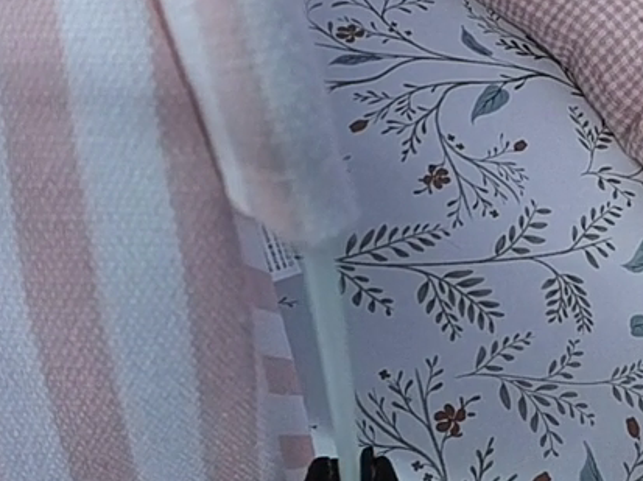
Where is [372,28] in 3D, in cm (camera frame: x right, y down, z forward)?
(3.0, -12.4, 29.3)

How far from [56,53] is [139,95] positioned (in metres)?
0.013

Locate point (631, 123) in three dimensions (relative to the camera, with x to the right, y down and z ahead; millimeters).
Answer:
(161, -59, 240)

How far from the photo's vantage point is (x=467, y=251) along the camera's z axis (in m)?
0.233

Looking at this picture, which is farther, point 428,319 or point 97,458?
point 428,319

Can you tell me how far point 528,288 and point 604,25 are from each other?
0.148 metres

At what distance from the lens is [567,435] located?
19.7cm

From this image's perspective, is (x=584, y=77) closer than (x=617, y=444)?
No

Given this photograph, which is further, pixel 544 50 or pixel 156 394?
pixel 544 50

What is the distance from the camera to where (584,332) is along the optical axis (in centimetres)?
21.6

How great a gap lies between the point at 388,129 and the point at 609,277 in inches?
5.18

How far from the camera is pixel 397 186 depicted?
9.75 inches

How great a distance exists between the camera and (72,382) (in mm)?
65

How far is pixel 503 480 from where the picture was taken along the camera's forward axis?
19.1 centimetres

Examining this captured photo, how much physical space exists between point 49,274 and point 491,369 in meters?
0.188

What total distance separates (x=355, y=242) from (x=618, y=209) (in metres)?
0.137

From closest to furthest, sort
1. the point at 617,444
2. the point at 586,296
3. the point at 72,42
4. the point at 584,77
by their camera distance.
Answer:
the point at 72,42 → the point at 617,444 → the point at 586,296 → the point at 584,77

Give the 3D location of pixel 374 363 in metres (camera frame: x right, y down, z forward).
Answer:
(0.021, 0.050, 0.213)

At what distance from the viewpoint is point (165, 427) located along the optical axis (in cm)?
7.1

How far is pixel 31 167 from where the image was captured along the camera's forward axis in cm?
6.2

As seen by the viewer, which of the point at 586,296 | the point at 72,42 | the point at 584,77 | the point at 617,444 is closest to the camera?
the point at 72,42

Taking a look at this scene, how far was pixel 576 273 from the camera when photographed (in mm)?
227

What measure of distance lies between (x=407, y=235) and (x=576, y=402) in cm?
10.6
